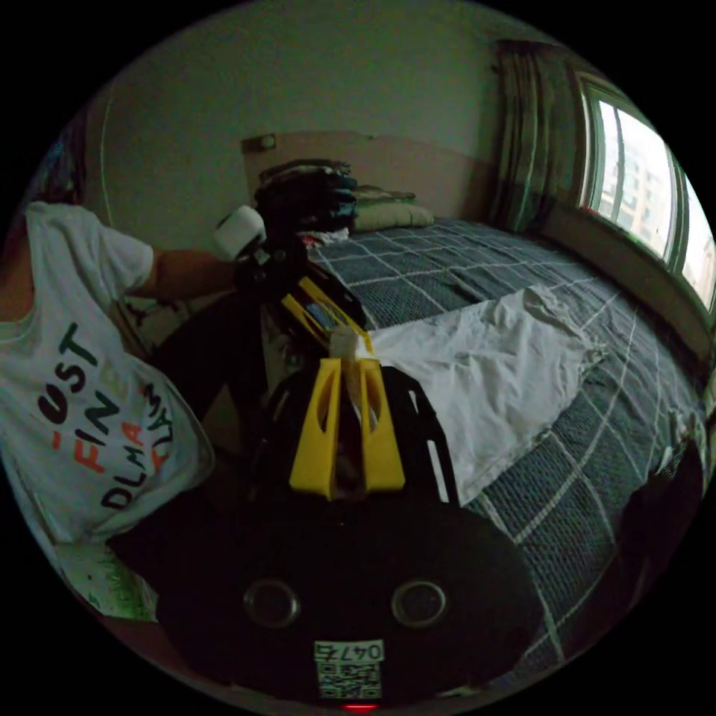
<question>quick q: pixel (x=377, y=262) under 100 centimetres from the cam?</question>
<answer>yes</answer>
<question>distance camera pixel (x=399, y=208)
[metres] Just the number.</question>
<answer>0.914</answer>
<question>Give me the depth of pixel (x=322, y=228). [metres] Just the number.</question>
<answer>0.714</answer>
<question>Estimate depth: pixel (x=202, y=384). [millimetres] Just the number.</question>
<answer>419</answer>
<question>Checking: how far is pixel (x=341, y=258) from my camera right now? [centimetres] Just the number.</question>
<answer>64.6</answer>
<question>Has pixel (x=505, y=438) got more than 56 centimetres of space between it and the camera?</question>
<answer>no</answer>
